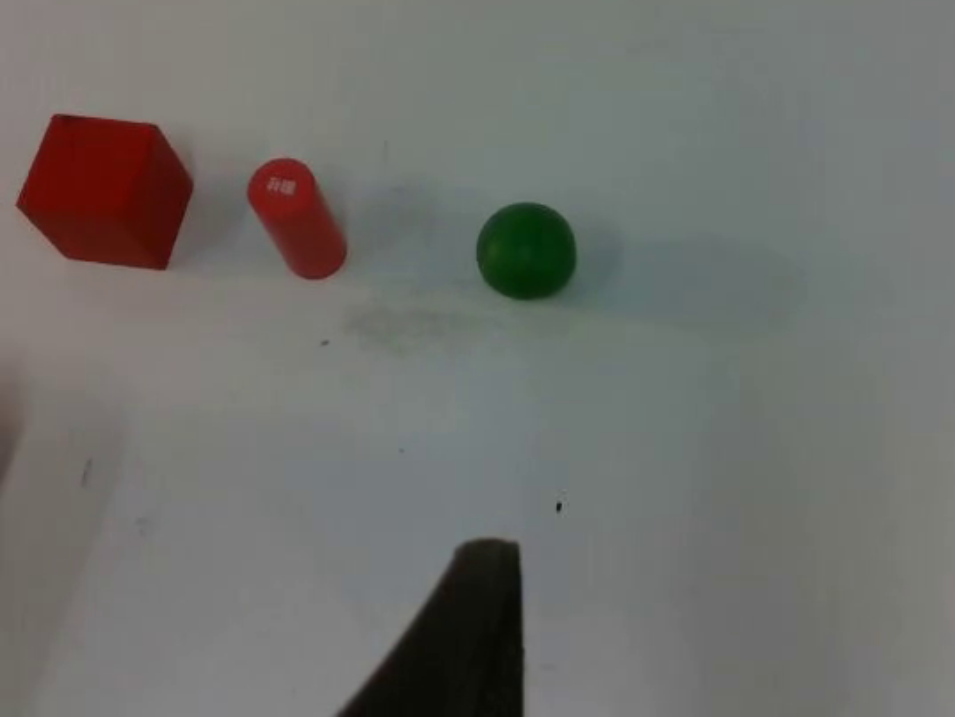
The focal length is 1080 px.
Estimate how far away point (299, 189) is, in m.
0.46
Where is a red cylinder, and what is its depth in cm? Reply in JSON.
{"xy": [287, 200], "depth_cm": 45.3}
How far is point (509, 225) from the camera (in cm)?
46.7
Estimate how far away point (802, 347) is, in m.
0.48
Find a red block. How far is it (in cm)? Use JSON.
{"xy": [109, 187], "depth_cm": 47.0}
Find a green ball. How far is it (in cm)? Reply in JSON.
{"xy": [527, 246], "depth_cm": 46.5}
